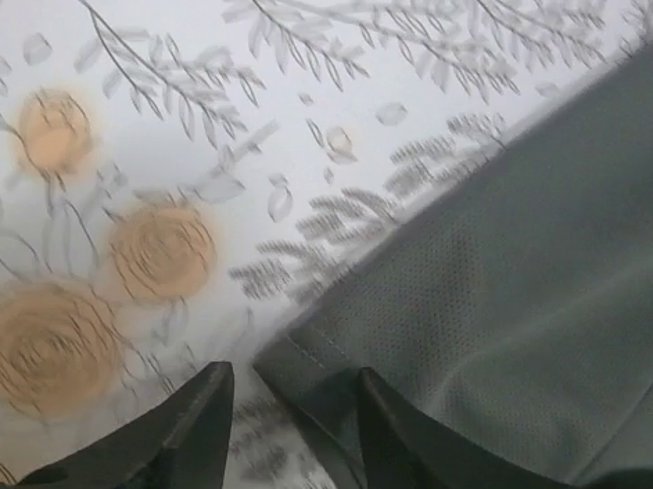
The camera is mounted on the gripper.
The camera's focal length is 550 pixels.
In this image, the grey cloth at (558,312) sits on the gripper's right.
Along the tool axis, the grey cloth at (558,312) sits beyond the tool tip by 22 mm.
